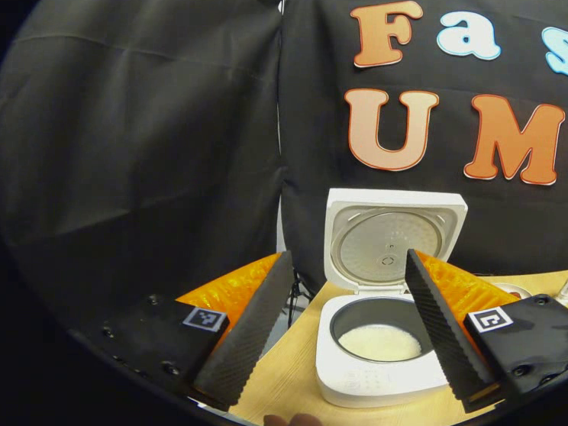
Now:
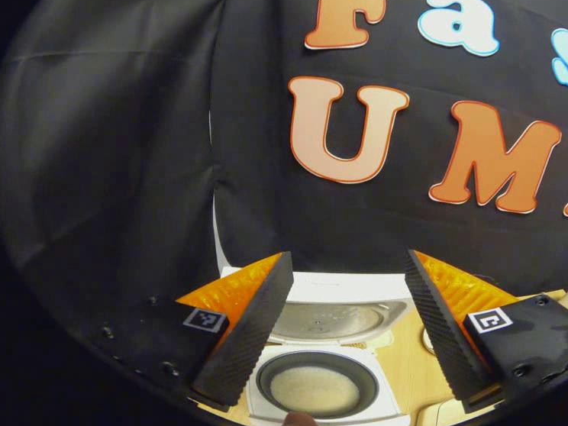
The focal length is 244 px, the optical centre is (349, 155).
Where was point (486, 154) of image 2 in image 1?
[505, 135]
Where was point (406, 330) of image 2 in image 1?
hidden
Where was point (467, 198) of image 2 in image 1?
[496, 173]
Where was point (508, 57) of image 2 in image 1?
[509, 58]
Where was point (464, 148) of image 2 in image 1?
[486, 132]
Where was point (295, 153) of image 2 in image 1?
[352, 150]
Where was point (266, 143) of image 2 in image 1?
[328, 144]
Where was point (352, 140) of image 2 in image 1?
[398, 134]
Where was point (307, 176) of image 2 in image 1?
[363, 168]
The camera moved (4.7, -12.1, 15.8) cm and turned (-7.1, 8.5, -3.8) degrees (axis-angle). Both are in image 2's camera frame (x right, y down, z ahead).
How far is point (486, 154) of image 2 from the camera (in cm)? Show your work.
Same point in image 1: (505, 135)
Lens distortion: too large to triangulate
Depth by eye ≈ 53.5 cm
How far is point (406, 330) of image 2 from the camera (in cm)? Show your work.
Same point in image 1: hidden, so can't triangulate
Depth by eye ≈ 41.8 cm
